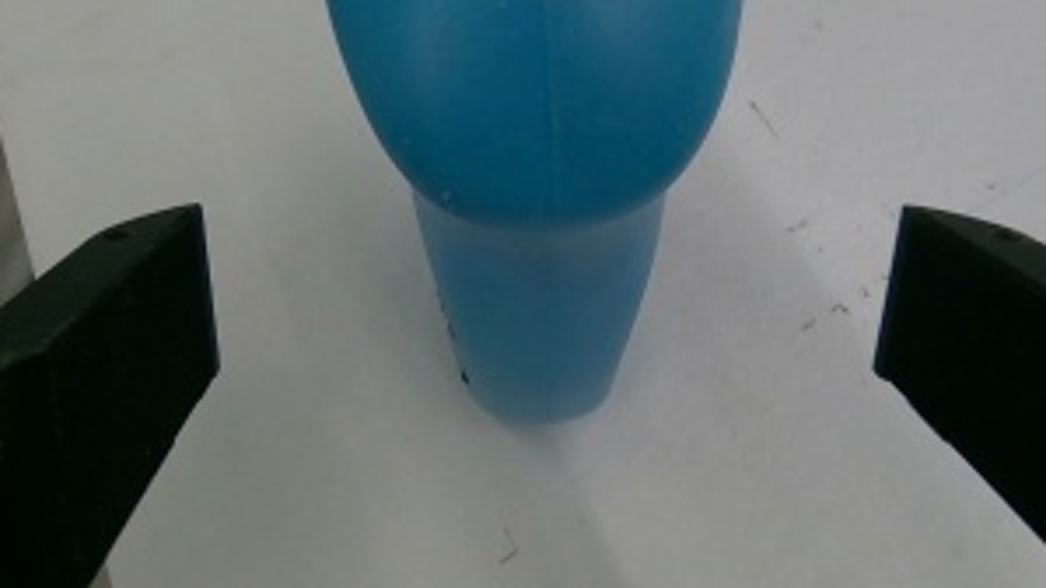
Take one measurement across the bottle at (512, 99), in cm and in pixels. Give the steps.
Physical span ≈ 4.2 cm
Edges: (358, 99), (722, 99)
Apparent span = 722 − 358 = 364 px
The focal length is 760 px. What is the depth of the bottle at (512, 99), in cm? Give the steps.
Distance from the camera = focal length × physical span ÷ apparent span = 760 × 4.2 ÷ 364 = 8.8 cm
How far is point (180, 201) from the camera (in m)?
0.257
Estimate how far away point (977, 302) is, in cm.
8.2
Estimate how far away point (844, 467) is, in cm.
20.4
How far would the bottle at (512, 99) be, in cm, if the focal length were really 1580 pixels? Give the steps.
Distance from the camera = focal length × physical span ÷ apparent span = 1580 × 4.2 ÷ 364 = 18.2 cm
